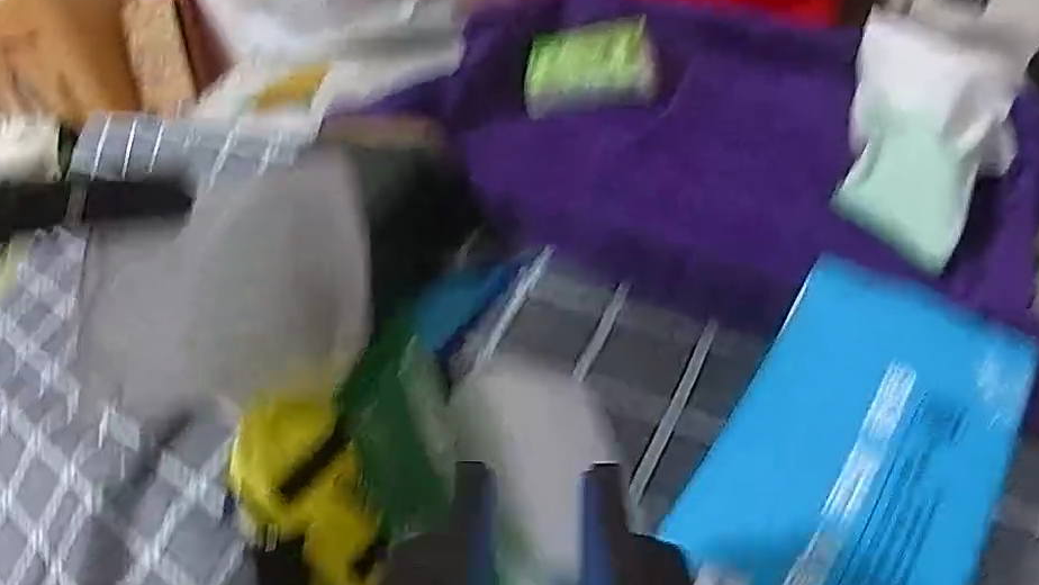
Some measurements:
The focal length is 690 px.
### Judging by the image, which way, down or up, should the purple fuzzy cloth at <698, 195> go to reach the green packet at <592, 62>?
Up

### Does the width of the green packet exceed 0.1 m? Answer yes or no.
No

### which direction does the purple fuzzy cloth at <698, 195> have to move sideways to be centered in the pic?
Left

